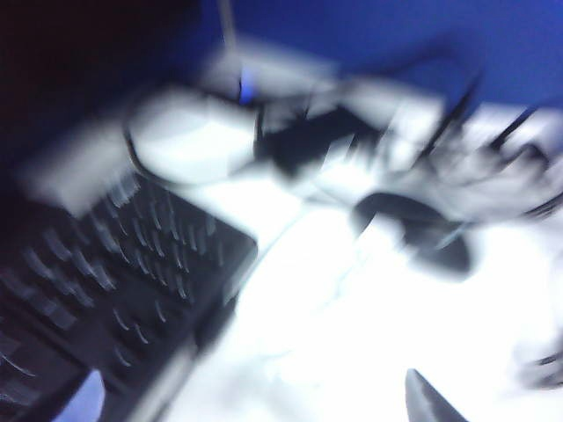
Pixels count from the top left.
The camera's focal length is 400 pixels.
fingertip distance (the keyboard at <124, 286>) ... 21.3cm.
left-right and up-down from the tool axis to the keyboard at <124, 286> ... Left 10.7cm, down 10.2cm.
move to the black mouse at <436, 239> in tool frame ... Right 12.8cm, down 9.9cm, forward 21.2cm.
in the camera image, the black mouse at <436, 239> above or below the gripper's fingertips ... Above.
